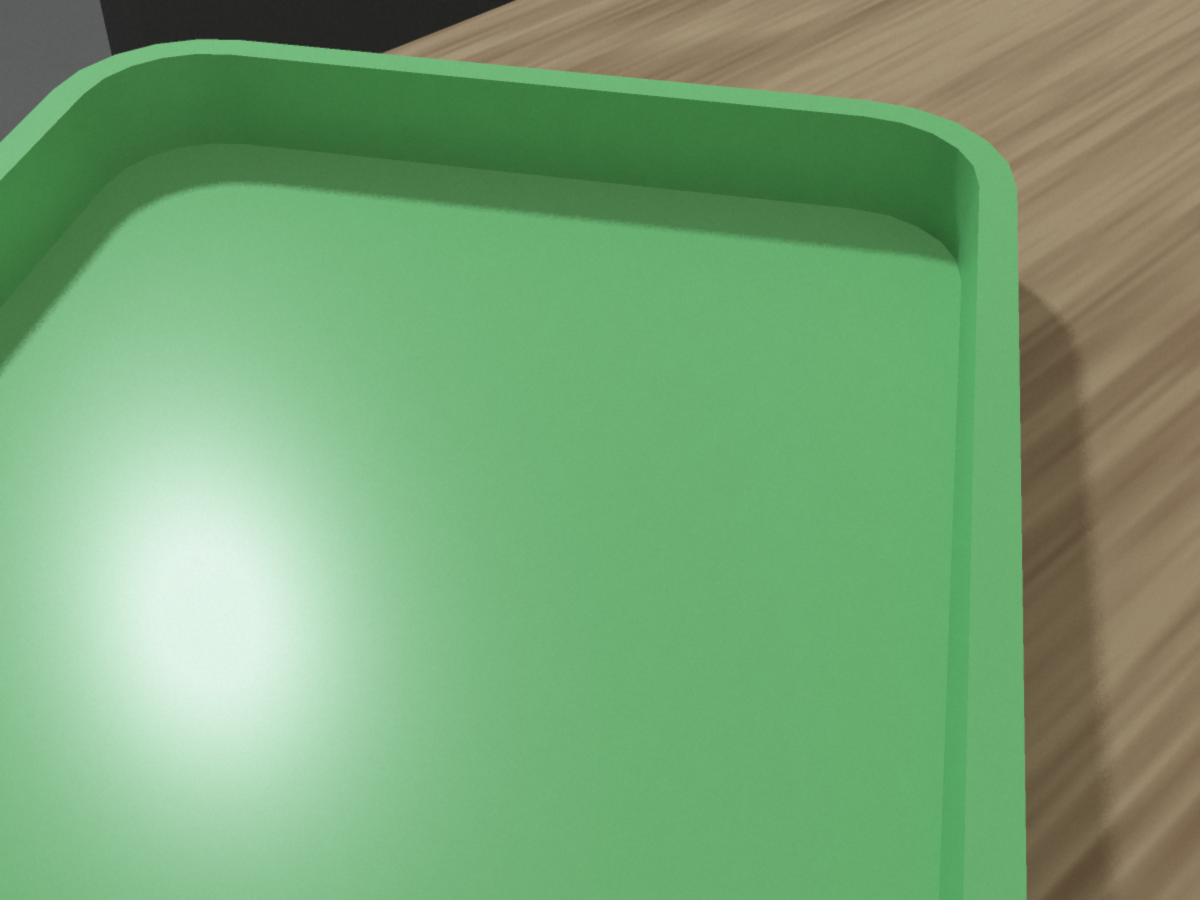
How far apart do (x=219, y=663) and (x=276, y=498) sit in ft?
0.13

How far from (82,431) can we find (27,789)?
8.6 cm

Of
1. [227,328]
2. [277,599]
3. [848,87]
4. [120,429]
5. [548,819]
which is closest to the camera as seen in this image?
[548,819]

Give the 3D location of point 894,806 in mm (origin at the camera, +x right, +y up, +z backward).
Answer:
(45, -54, -233)

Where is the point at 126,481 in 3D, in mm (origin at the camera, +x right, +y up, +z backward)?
(-89, -6, -289)

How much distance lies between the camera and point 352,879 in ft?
0.73

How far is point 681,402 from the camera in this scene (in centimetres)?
30.7

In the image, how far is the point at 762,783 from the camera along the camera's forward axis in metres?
0.24

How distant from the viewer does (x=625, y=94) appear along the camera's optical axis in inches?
14.00

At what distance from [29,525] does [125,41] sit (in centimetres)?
168.5

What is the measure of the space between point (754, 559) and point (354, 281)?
11.9 centimetres

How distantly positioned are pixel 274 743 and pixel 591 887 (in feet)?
0.18

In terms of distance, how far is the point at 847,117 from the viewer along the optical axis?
34.8 cm

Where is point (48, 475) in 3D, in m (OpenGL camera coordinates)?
(-0.104, -0.005, -0.290)

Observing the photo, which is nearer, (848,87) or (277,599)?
(277,599)

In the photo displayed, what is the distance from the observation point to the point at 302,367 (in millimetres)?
316

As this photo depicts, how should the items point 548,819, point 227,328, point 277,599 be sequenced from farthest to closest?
point 227,328, point 277,599, point 548,819

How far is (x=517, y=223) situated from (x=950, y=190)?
99 mm

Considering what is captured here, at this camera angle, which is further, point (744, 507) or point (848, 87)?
point (848, 87)

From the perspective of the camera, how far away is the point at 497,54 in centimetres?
43.0

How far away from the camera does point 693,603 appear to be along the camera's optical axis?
0.27 m

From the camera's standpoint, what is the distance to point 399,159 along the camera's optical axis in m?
0.38
